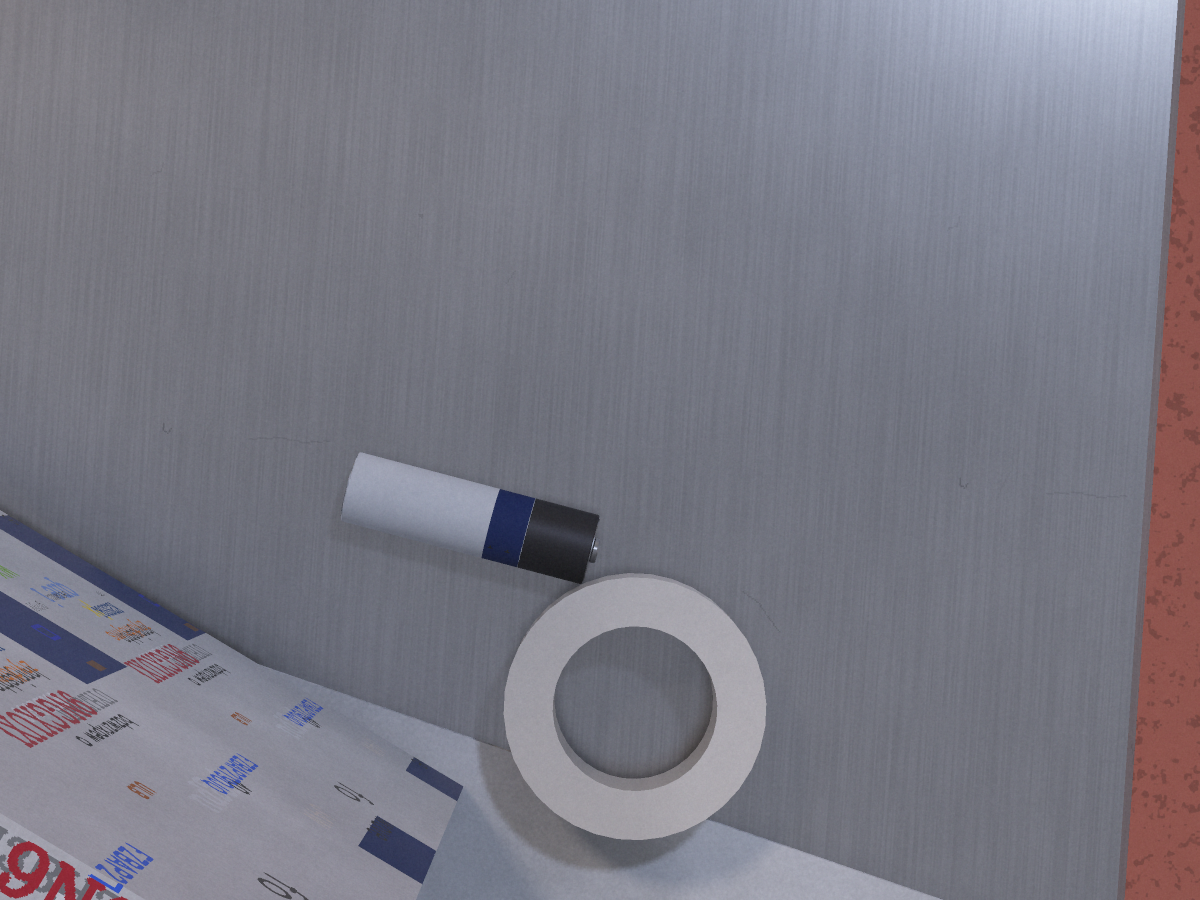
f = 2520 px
Question: is the battery at x=470, y=518 nearer to camera compared to the point at x=159, y=711
Answer: no

Question: The point at x=196, y=653 is how far from the battery at x=470, y=518?
Answer: about 6cm

Question: Quick one: depth of the point at x=473, y=649?
Answer: about 51cm

Question: How far away from the viewer does the point at x=632, y=587 sit?
Answer: about 49cm

